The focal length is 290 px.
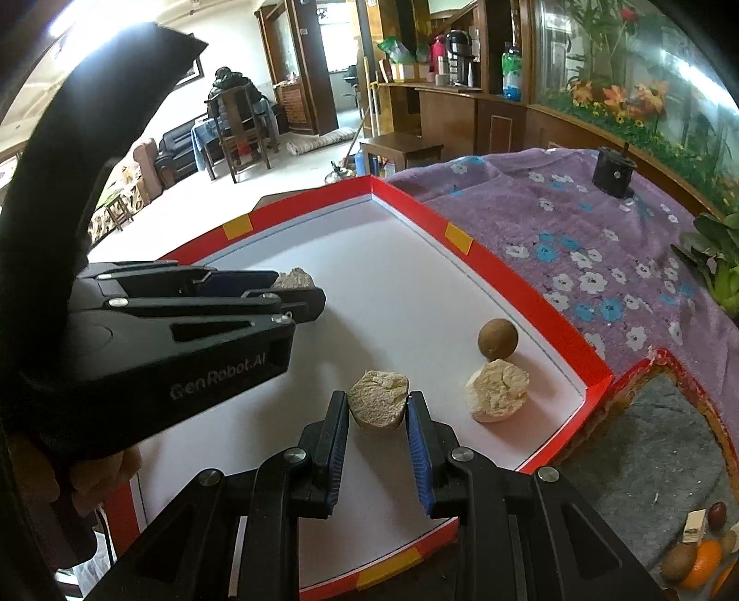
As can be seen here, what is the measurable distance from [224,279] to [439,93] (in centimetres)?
153.5

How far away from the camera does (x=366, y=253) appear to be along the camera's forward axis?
0.20m

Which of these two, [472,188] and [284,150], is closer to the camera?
[472,188]

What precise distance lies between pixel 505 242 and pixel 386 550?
22.6 centimetres

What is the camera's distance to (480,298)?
16.9 centimetres

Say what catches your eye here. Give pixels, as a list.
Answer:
- grey mat (647, 463)

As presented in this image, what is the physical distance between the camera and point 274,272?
0.531 ft

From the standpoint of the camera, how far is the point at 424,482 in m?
0.07

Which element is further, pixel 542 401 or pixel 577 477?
pixel 542 401

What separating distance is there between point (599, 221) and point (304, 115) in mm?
3868

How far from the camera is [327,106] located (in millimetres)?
2672

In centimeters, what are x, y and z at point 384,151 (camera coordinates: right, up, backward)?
(5.6, 83.2, -115.3)

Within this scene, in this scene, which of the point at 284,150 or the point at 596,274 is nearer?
the point at 596,274

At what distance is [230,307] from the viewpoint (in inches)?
3.39

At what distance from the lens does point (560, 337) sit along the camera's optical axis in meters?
0.13

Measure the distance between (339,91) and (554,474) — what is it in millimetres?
4544

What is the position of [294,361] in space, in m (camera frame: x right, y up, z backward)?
(-0.043, -0.018, -0.152)

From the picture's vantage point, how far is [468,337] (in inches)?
6.03
